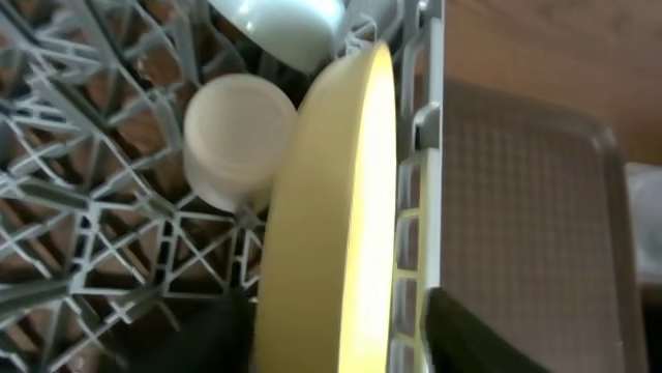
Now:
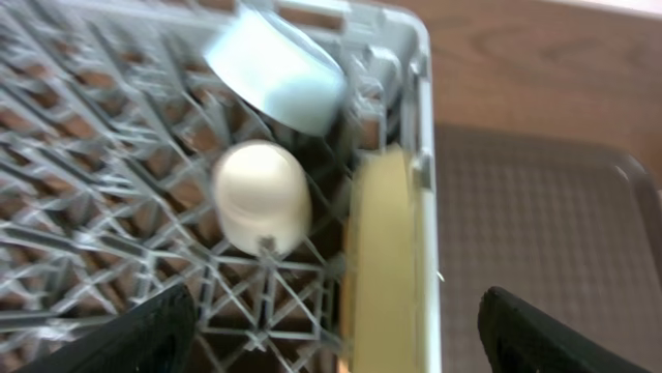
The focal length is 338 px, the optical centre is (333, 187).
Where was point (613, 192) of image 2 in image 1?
[585, 162]
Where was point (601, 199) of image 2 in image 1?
[574, 168]
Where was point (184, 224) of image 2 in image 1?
[136, 170]
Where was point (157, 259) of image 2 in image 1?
[103, 212]
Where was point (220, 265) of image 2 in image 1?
[183, 221]
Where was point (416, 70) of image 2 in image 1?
[425, 9]
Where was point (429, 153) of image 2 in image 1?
[439, 109]
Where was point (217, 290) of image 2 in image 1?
[180, 250]
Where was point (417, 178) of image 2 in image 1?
[421, 136]
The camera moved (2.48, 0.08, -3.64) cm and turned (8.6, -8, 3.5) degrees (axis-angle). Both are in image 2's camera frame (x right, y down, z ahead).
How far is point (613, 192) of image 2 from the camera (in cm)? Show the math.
In image 1: (585, 162)
Lens distortion: small
Corrected for the turn = (585, 162) rotated by (-8.6, 8, -3.5) degrees = (666, 194)
Disparity in x = 666 - 613 = 53 px
Pixels from centre = 666 - 333 = 333 px
Depth = (focal length * move right - pixels from centre * move ahead) / disparity = (338 * 2.48 - 333 * (-3.64)) / 53 = (838.24 - (-1212.12)) / 53 = 2050.36 / 53 = 38.7 cm
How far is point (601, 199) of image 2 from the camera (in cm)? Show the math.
In image 1: (574, 168)
Lens distortion: small
Corrected for the turn = (574, 168) rotated by (-8.6, 8, -3.5) degrees = (653, 202)
Disparity in x = 653 - 601 = 52 px
Pixels from centre = 653 - 333 = 320 px
Depth = (focal length * move right - pixels from centre * move ahead) / disparity = (338 * 2.48 - 320 * (-3.64)) / 52 = (838.24 - (-1164.8)) / 52 = 2003.04 / 52 = 38.5 cm
